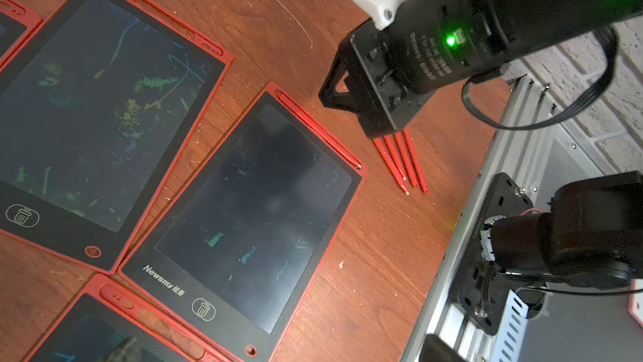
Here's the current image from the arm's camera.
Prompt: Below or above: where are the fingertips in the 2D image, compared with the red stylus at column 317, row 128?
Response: below

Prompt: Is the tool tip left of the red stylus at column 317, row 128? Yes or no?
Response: yes

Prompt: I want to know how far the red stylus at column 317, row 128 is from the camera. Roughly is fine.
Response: 0.31 m

